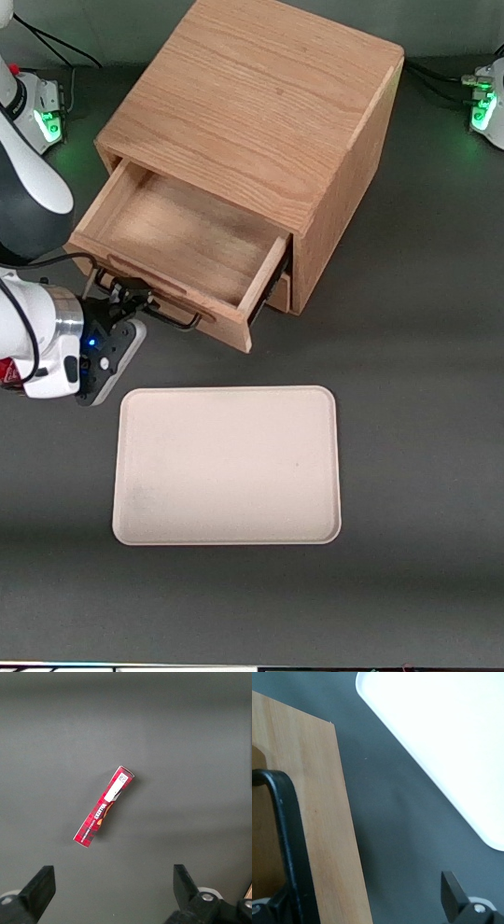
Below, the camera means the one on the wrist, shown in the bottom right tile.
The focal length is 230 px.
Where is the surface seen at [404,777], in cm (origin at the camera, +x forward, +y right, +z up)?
(37.7, 4.5, 3.4)

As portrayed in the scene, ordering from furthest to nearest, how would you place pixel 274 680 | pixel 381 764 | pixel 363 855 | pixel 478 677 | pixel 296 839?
pixel 274 680 > pixel 363 855 > pixel 381 764 > pixel 478 677 > pixel 296 839

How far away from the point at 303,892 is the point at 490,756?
11.76 inches

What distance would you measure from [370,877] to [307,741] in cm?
29.1

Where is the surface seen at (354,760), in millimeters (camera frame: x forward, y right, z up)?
(423, -44, 69)

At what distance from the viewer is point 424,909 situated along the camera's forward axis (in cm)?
37.2

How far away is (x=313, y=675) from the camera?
0.46m

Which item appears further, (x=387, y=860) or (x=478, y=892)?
(x=387, y=860)

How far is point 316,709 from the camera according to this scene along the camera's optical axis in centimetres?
45.9

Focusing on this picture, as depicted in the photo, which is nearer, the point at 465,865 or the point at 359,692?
the point at 465,865

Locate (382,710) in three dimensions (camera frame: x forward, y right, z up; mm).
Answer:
(388, 9, 150)

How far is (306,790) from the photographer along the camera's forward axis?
199mm

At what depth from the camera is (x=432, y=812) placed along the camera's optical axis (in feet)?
1.17

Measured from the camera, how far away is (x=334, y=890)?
0.19m

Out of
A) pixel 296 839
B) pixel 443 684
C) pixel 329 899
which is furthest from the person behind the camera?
pixel 443 684

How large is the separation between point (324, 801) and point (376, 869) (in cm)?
24.1

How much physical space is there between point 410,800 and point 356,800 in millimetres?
107

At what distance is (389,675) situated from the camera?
1.243 ft

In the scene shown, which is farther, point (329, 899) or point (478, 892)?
point (478, 892)

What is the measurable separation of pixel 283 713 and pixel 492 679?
11.10 inches

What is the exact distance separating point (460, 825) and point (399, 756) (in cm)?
14.8

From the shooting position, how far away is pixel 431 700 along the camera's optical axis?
34.8 cm

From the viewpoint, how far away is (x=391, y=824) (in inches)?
15.47
